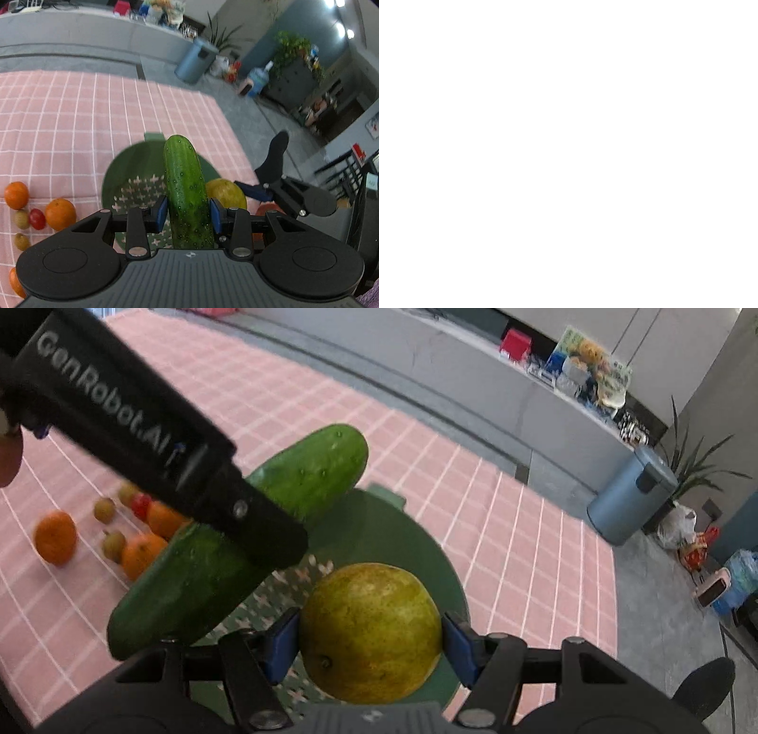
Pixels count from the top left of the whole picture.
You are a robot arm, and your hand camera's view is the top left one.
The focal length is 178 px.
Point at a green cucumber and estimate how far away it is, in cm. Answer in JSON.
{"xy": [186, 189], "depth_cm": 14.3}
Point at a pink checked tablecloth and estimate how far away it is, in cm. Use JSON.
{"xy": [70, 118], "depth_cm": 27.7}
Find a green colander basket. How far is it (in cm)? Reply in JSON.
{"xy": [133, 166], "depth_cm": 25.4}
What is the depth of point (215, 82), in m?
1.831
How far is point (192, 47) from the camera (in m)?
1.258
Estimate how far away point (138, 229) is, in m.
0.077
